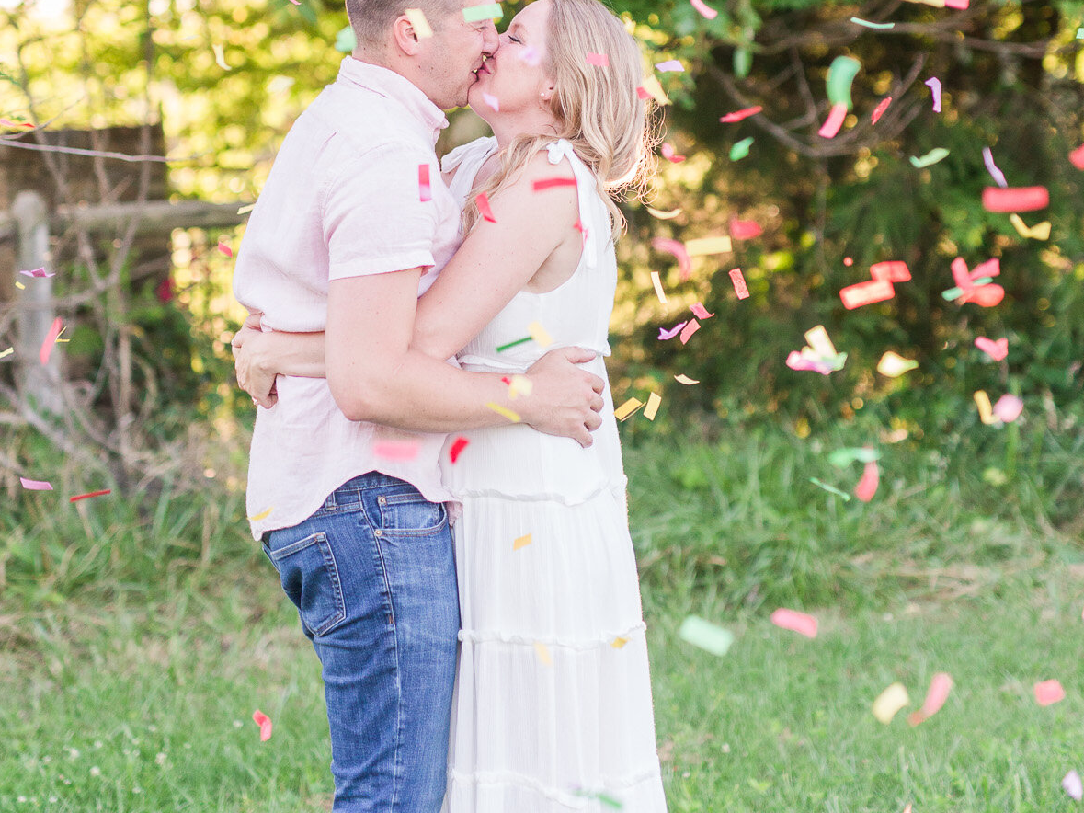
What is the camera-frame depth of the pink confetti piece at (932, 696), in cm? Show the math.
Opposite edges: (947, 673), (915, 726)
Real size across the line of sight ≈ 18.2 cm
Size in pixels = √((947 − 915)² + (726 − 673)²) = 62 px
Focal length ≈ 1450 px
Distance from the camera = focal length × real size ÷ size in pixels = 1450 × 18.2 ÷ 62 = 425.6 cm
